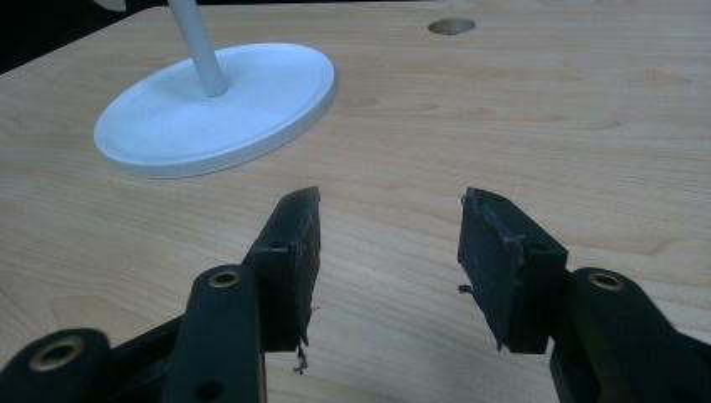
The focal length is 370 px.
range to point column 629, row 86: 263 mm
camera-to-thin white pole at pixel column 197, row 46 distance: 291 mm
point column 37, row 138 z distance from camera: 330 mm
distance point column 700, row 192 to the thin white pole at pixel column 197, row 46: 343 mm
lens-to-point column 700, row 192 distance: 186 mm
